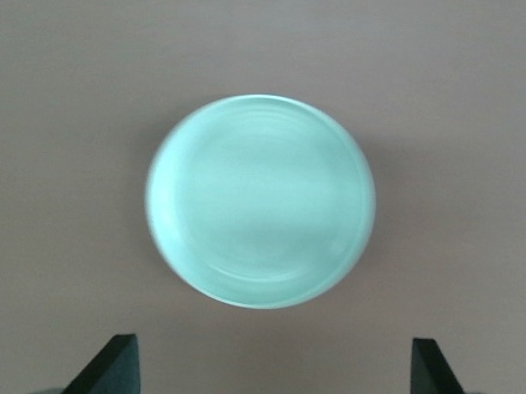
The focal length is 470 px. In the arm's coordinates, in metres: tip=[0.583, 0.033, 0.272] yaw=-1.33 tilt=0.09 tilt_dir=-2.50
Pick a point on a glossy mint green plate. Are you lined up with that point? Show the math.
Glossy mint green plate: pixel (263, 204)
Going straight down, the gripper lands at: (284, 186)
Offset right in the picture: about -0.020 m
Offset up in the picture: about -0.016 m
Picture right, in the arm's axes = (cos(yaw), sin(yaw)) = (cos(-1.33), sin(-1.33)) = (0.238, -0.971)
Picture up, in the arm's axes = (-sin(yaw), cos(yaw)) = (0.971, 0.238)
Move = offset right * picture right + offset up * picture up = -0.020 * (0.238, -0.971) + (-0.016) * (0.971, 0.238) = (-0.020, 0.016) m
Goal = tip + move = (0.583, 0.033) + (-0.020, 0.016) = (0.563, 0.049) m
Length of the move = sqrt((-0.020)^2 + 0.016^2) = 0.026 m
Lined up (within 0.02 m)? 0.026 >= 0.02, so no
